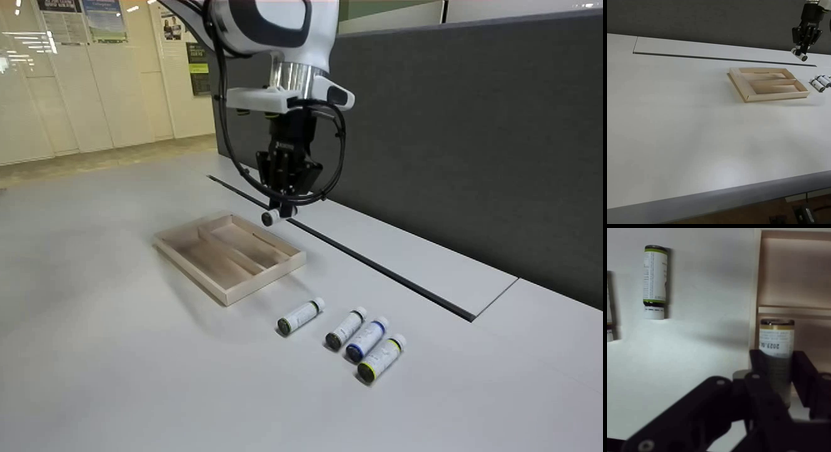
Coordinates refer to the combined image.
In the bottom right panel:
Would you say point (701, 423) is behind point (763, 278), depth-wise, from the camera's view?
no

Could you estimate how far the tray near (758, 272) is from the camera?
25.9 cm

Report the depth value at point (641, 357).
29.6 cm

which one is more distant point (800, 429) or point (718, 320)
point (718, 320)

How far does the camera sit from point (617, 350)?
29.7 cm

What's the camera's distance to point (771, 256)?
27.2 cm

